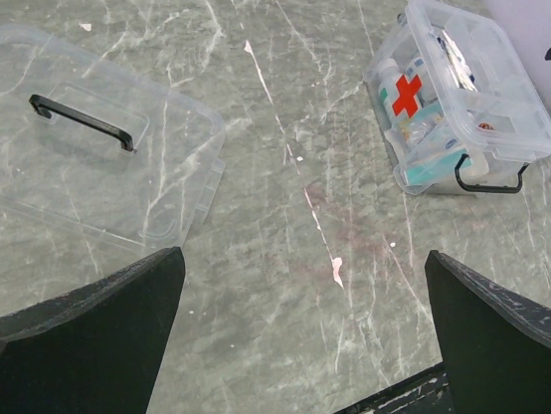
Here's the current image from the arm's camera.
Prompt: Scanning the camera image from right to left, does the medicine kit at (463, 120) show up later than the gripper?
Response: No

Prompt: Always grabbing the leftmost remaining item in view, which of the dark lid handle at (42, 103) or the red cross at (408, 89) gets picked second?
Response: The red cross

Prompt: If this photo is mirrored horizontally, which side of the dark lid handle at (42, 103) will the red cross at (408, 89) be on, left or right?
Response: Left

